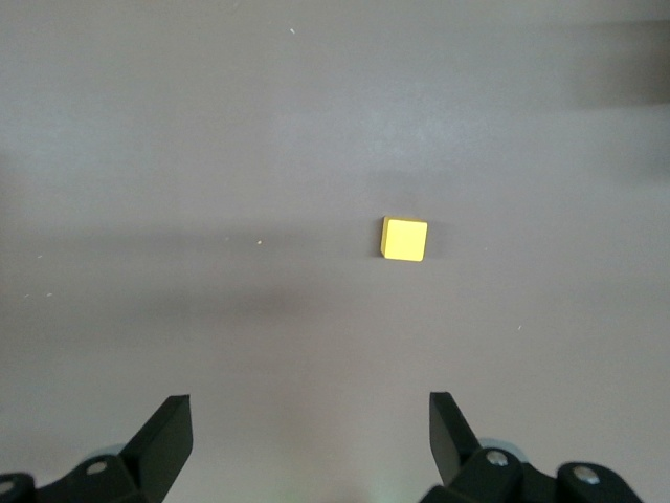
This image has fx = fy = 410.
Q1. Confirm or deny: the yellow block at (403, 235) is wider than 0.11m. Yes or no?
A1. No.

